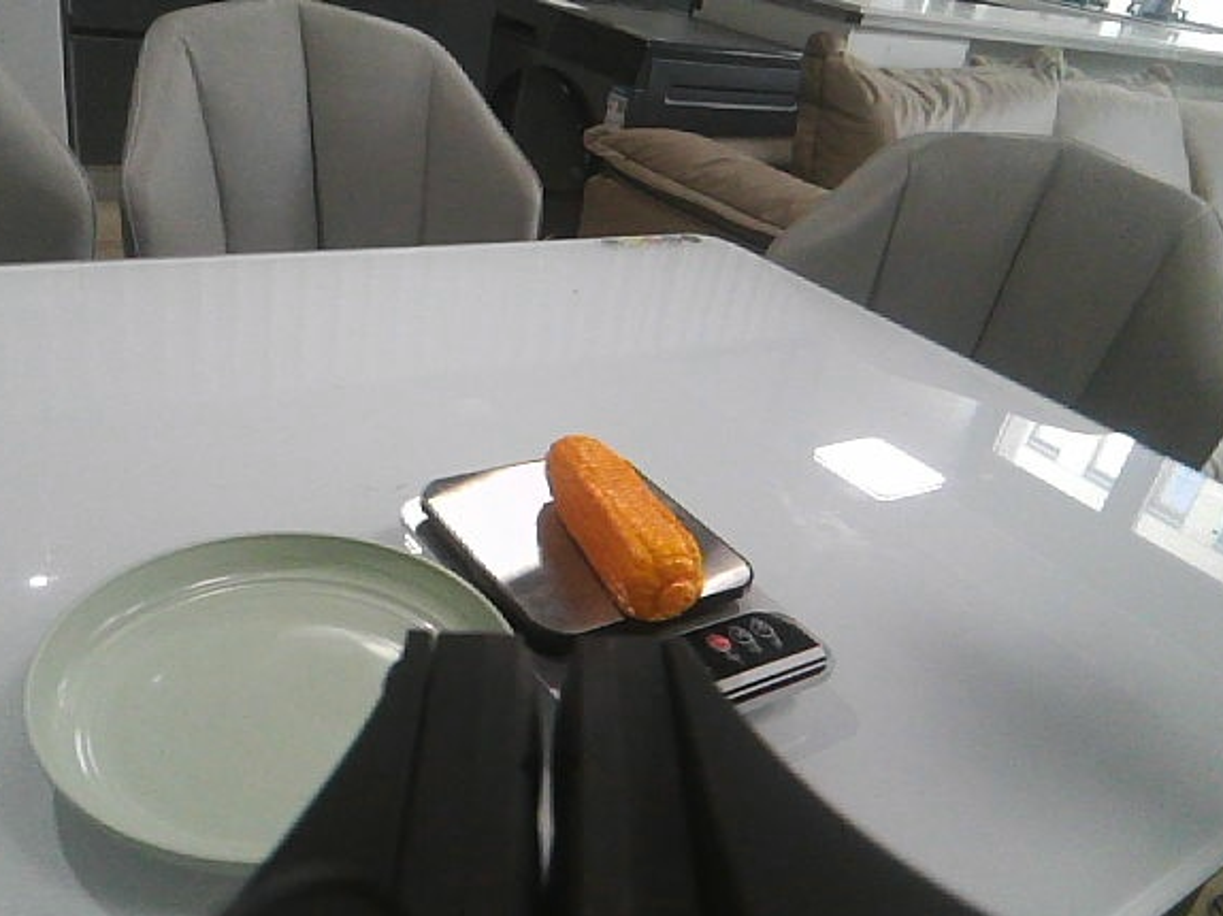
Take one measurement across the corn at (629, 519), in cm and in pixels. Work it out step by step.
Actual span ~ 4.5 cm
Opposite edges: (583, 551), (659, 500)
Span in pixels = sqrt((659 - 583)**2 + (551 - 500)**2) = 92 px
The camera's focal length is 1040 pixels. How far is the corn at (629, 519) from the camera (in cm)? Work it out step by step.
Depth = focal length * actual span / span in pixels = 1040 * 4.5 / 92 = 50.9 cm
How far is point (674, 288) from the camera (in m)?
1.02
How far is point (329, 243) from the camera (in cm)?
126.3
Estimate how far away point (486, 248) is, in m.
1.04
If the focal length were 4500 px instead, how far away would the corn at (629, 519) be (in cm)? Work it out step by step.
Depth = focal length * actual span / span in pixels = 4500 * 4.5 / 92 = 220.1 cm
